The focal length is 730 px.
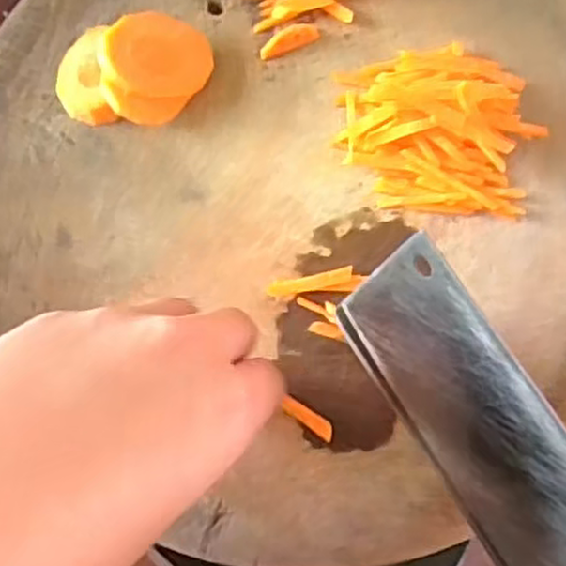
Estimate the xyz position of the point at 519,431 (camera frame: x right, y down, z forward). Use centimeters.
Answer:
(7.9, 5.0, 24.4)

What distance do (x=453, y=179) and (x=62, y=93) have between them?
0.194 metres

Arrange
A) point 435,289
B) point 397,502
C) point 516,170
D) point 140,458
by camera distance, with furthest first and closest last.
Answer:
point 516,170, point 397,502, point 435,289, point 140,458

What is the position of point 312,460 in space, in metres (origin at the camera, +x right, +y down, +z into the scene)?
(0.012, 0.076, 0.314)

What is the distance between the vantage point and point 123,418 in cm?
19.4

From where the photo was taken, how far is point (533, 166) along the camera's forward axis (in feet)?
1.110

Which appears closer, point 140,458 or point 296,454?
point 140,458

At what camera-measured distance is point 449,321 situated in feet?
0.821

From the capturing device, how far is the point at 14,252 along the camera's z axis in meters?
0.343

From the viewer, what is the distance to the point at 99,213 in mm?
347

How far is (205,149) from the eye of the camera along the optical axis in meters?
0.353

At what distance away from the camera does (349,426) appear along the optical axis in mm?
318

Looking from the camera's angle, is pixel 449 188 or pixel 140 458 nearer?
pixel 140 458

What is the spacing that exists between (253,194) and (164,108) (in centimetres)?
5.9

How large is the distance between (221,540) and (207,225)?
0.139 m

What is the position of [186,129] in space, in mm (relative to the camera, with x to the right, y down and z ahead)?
(-47, -75, 356)

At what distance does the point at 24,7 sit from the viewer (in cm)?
37.4

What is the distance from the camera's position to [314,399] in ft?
1.051

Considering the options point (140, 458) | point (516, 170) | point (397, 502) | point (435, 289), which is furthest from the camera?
point (516, 170)

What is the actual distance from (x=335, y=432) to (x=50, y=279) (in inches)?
5.79

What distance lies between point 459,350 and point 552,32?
0.195 meters

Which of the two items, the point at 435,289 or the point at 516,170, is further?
the point at 516,170
